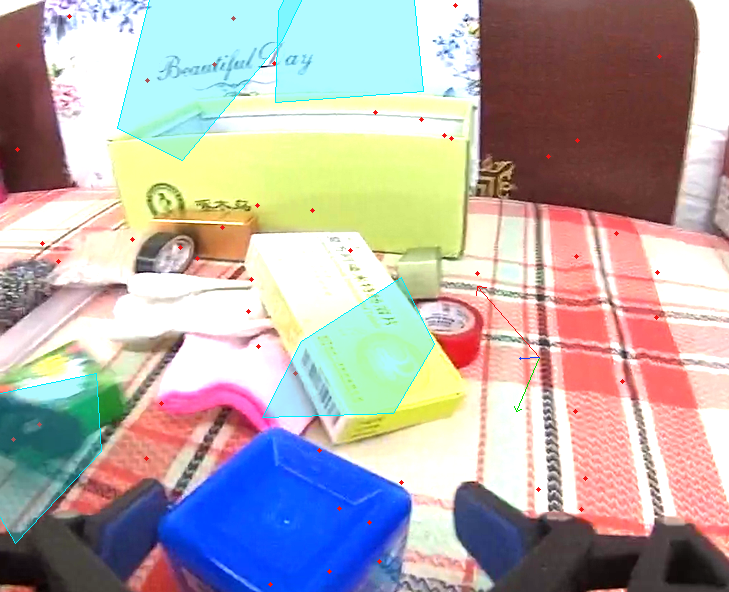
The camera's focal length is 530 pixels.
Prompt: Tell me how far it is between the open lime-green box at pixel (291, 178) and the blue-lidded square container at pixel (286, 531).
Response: 284 mm

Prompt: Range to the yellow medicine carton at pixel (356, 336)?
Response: 238 mm

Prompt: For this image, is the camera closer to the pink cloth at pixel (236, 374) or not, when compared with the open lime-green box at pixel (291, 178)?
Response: yes

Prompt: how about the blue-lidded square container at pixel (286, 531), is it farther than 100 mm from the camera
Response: yes

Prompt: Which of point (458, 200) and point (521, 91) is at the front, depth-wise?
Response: point (458, 200)

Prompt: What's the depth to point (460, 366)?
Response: 276 mm

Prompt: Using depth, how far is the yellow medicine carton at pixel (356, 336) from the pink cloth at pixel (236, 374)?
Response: 56 mm

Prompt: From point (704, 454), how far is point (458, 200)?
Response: 219 mm

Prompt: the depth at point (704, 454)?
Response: 217 mm

